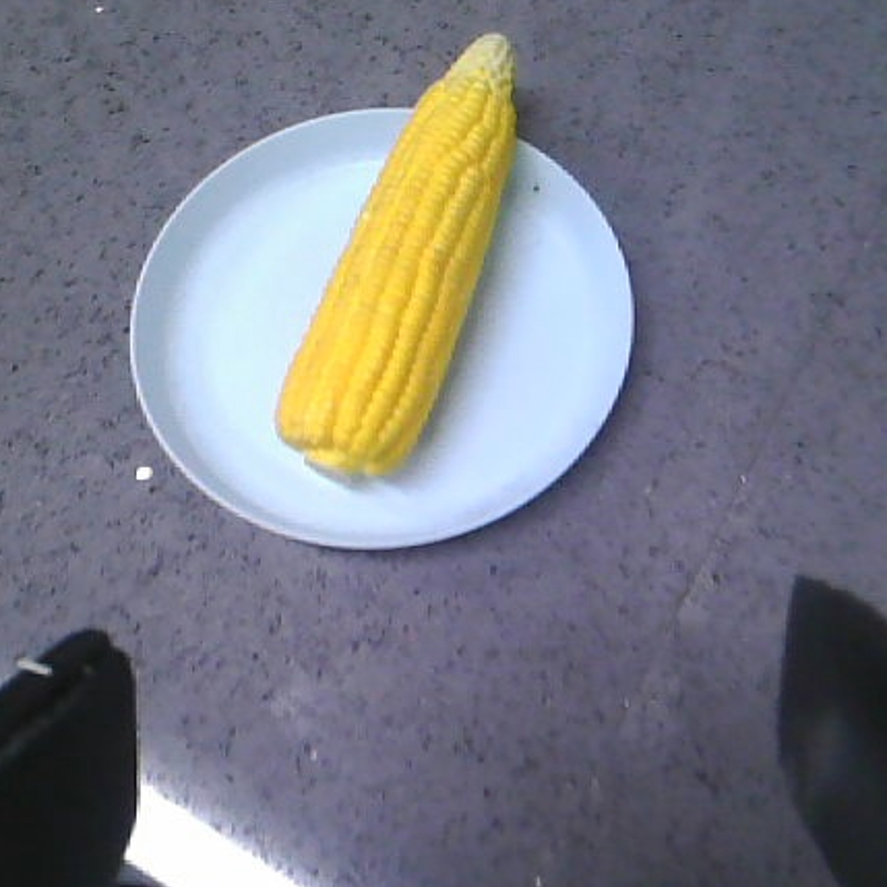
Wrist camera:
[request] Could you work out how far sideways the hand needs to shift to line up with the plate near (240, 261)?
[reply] Left: 0.085 meters.
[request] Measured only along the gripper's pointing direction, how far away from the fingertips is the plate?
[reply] 0.300 meters.
